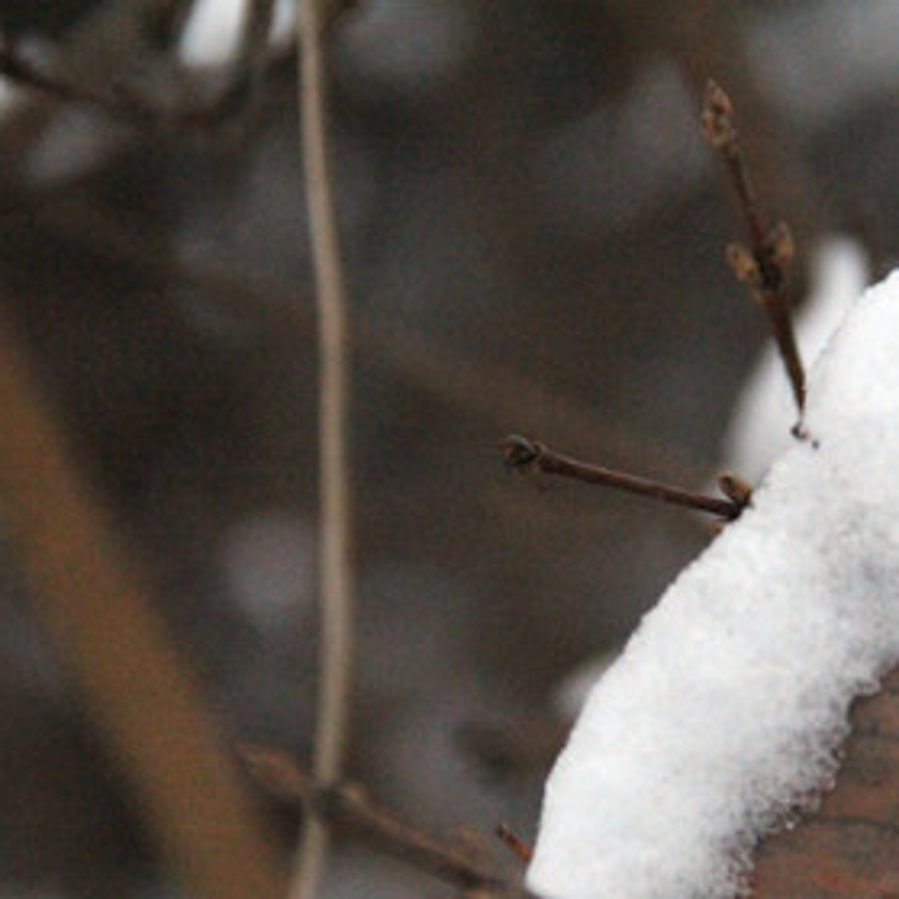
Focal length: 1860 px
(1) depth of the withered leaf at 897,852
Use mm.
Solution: 170 millimeters
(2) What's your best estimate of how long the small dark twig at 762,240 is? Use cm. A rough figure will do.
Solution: 3 centimeters
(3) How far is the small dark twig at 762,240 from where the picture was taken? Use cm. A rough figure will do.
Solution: 19 centimeters
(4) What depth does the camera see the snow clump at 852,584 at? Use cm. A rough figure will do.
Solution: 18 centimeters
